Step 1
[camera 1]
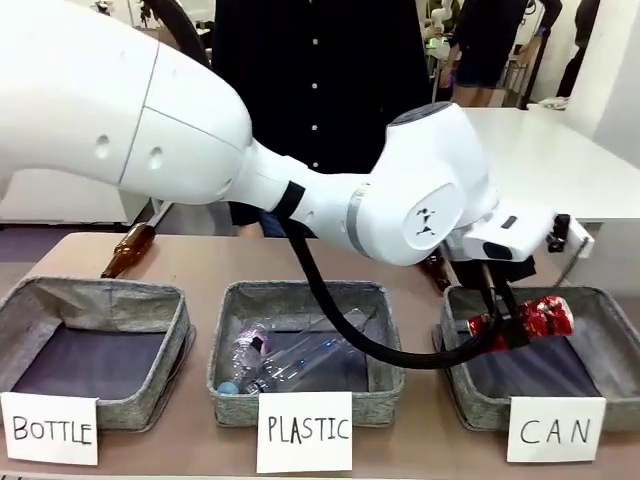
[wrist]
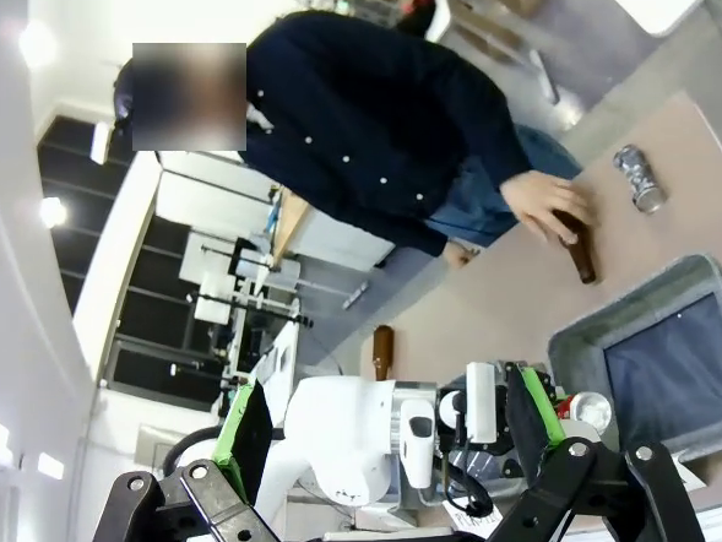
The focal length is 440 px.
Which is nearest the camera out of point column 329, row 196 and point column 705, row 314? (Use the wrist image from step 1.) Point column 705, row 314 is closest.
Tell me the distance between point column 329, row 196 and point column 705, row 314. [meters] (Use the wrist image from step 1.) My estimate is 0.78 m.
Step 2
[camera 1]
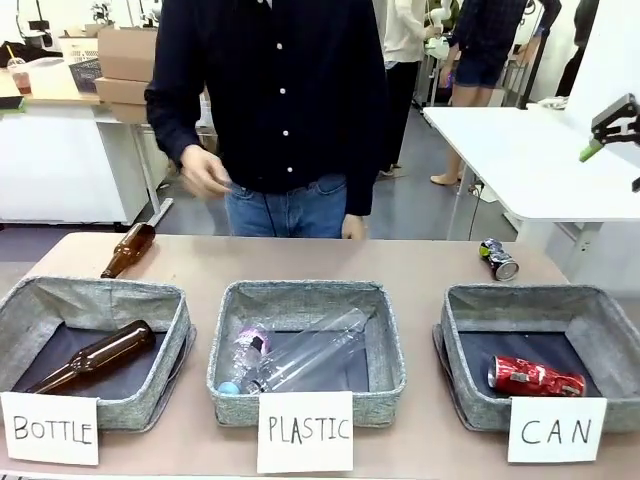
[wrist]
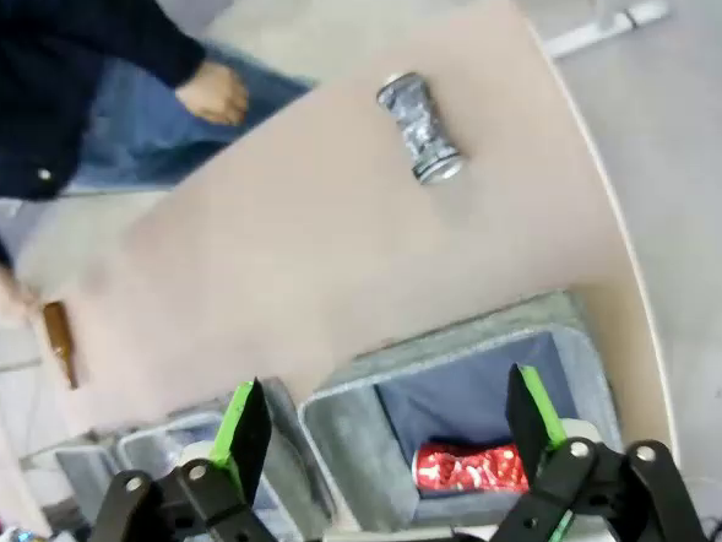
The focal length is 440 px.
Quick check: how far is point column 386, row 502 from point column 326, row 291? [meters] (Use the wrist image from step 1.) It comes to 3.60 m.
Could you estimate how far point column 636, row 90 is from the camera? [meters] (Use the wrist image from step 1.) I'd estimate 1.59 m.
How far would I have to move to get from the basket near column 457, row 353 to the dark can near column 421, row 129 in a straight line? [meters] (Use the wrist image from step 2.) 0.21 m
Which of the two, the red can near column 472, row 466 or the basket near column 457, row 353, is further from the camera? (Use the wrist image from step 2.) Probably the red can.
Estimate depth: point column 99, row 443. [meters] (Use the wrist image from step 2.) I'd estimate 0.69 m.
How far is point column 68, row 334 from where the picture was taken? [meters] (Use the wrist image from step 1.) It's roughly 3.39 m from the lens.
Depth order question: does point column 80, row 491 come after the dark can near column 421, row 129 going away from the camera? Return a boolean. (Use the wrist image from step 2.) True
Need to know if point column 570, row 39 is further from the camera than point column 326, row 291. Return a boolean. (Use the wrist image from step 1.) False
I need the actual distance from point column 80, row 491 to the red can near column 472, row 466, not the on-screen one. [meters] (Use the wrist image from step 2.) Roughly 0.86 m.
